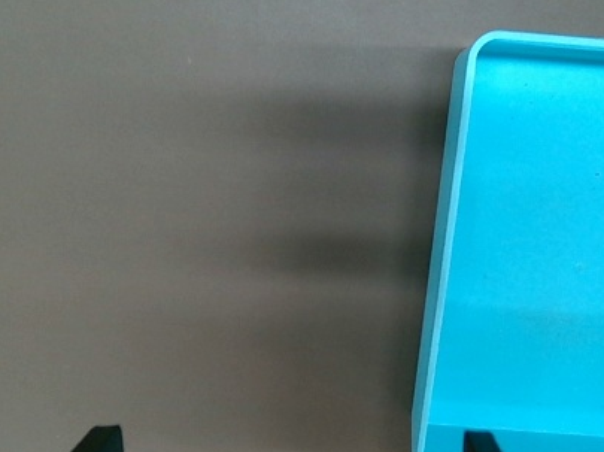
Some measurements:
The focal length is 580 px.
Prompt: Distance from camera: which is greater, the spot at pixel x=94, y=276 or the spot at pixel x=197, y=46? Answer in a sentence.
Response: Of the two, the spot at pixel x=94, y=276 and the spot at pixel x=197, y=46, the farther is the spot at pixel x=94, y=276.

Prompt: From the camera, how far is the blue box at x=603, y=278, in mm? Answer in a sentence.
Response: Along the camera's viewing axis, the blue box at x=603, y=278 is 421 millimeters out.

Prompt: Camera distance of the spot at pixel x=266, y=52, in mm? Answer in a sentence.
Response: The distance between the lens and the spot at pixel x=266, y=52 is 395 millimeters.

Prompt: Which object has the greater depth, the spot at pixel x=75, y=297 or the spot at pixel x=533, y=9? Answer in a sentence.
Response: Of the spot at pixel x=75, y=297 and the spot at pixel x=533, y=9, the more distant from the viewpoint is the spot at pixel x=75, y=297.

